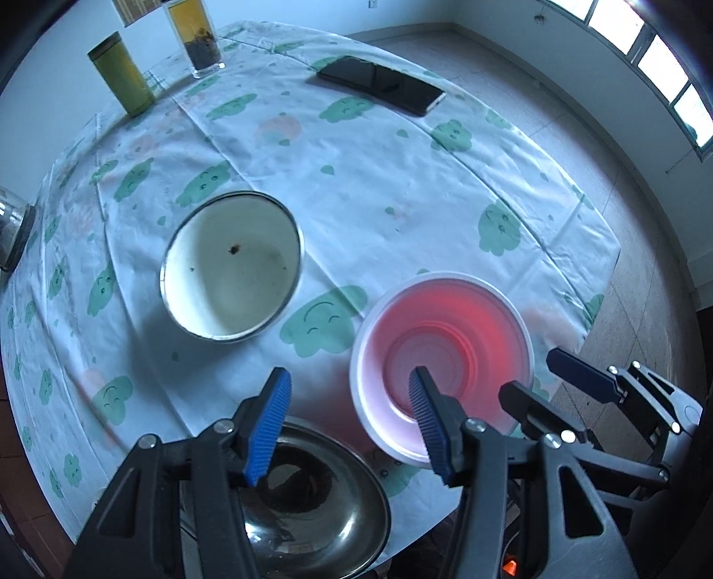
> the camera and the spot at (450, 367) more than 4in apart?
Yes.
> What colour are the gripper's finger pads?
Blue
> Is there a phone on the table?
Yes, there is.
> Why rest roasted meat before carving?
Resting lets the juices settle back into the meat, so less runs out when it is cut.
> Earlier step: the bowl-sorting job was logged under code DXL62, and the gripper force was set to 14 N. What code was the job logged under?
The job was logged under code DXL62.
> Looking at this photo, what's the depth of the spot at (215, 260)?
Roughly 8.2in.
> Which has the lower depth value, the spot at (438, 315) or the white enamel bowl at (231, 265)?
The spot at (438, 315).
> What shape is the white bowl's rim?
Round
